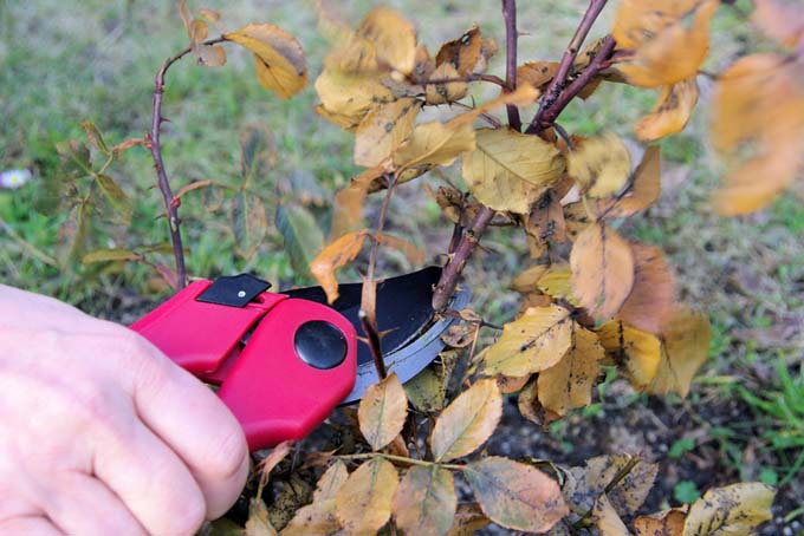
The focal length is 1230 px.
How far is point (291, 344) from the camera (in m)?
0.473
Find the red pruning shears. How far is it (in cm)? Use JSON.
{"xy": [293, 345], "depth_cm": 47.3}
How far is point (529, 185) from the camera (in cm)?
42.8
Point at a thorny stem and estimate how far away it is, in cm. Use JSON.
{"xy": [161, 163], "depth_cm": 51.3}
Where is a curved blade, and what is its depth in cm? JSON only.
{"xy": [396, 324], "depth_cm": 50.5}
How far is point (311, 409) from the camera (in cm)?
46.2
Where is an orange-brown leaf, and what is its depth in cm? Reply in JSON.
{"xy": [602, 270], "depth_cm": 39.4}
